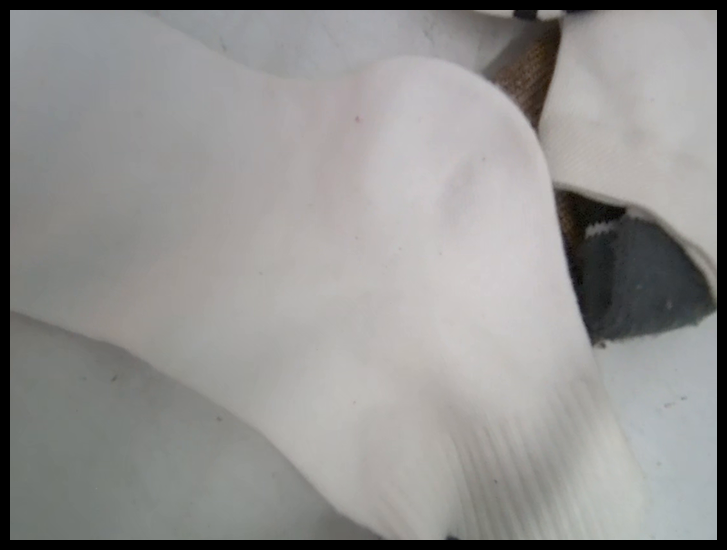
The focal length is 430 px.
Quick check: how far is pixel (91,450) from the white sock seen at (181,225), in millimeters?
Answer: 50 millimetres.
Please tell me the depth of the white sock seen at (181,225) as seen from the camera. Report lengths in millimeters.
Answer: 111 millimetres.
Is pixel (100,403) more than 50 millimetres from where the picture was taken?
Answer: Yes.
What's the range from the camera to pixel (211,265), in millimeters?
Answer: 108 millimetres.
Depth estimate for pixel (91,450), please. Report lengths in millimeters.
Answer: 100 millimetres.
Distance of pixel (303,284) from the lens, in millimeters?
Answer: 105 millimetres.
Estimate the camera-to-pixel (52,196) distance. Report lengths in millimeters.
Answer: 112 millimetres.
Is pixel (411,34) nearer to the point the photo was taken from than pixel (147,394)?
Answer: No.
